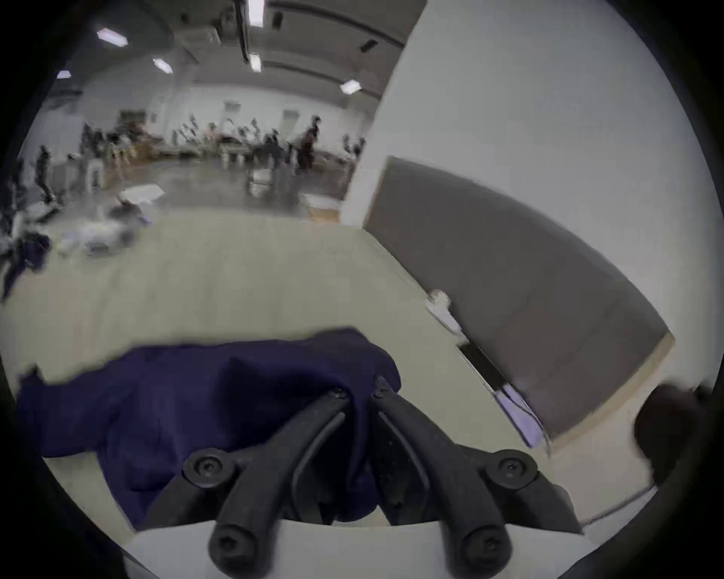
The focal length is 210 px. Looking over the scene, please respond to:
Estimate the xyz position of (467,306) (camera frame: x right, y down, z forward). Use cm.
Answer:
(28.4, 4.3, 53.4)

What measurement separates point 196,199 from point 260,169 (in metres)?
0.91

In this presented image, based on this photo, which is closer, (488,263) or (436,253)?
(488,263)

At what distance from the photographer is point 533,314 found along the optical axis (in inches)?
14.76

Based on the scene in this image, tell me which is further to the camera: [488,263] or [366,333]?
[488,263]

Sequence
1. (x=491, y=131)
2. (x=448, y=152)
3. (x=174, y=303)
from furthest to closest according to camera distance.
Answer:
1. (x=448, y=152)
2. (x=491, y=131)
3. (x=174, y=303)

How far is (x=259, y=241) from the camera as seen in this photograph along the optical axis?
547 millimetres

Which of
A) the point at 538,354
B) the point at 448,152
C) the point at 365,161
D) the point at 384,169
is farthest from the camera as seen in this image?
the point at 365,161

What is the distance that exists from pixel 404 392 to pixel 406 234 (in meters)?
0.57

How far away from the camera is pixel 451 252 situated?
1.893ft

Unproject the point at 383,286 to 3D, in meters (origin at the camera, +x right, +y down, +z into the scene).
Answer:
(0.057, -0.010, 0.568)

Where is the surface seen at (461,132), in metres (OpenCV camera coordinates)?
(0.350, -0.559, 0.569)

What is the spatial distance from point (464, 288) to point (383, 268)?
0.822ft

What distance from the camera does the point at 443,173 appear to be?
1.935 ft

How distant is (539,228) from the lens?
359 mm

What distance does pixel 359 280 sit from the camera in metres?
0.55

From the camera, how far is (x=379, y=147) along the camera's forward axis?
1.04 metres

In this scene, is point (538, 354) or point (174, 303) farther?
point (538, 354)

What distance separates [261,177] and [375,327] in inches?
110.28

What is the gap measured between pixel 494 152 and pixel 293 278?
2.199 feet

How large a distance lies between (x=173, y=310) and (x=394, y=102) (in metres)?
1.37

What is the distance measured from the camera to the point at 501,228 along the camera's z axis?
441 millimetres

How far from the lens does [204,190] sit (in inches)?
85.82
